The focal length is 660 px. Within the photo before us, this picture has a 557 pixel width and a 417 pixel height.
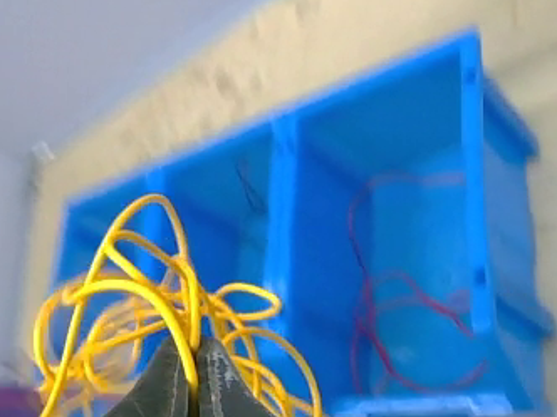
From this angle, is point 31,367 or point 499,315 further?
point 31,367

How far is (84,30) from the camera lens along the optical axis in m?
0.860

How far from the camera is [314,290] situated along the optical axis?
0.489 metres

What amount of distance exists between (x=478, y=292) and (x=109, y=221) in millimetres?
443

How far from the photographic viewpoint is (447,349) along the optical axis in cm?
49.3

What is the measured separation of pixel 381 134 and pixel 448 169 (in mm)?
62

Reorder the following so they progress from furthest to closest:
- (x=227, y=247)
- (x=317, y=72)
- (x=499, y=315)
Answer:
(x=317, y=72)
(x=227, y=247)
(x=499, y=315)

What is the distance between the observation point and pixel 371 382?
0.515 meters

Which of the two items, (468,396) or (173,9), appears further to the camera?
(173,9)

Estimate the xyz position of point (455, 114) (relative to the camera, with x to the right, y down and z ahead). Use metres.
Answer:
(0.129, -0.068, 0.514)

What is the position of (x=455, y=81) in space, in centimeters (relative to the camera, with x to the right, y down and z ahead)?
(12.0, -8.6, 48.0)

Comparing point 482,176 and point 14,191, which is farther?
point 14,191

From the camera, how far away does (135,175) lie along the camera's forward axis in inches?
25.13

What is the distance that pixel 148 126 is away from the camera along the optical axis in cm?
87.4

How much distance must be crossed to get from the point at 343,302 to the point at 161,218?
0.613ft

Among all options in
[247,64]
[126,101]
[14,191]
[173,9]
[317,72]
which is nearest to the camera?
[317,72]

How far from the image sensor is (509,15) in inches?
22.75

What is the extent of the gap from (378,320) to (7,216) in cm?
71.5

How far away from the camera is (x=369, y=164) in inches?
22.67

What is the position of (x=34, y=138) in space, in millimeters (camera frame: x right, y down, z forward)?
(-392, -114, 1038)

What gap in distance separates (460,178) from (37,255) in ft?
2.133

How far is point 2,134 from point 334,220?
702 millimetres

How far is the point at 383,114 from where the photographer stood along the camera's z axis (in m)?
0.518
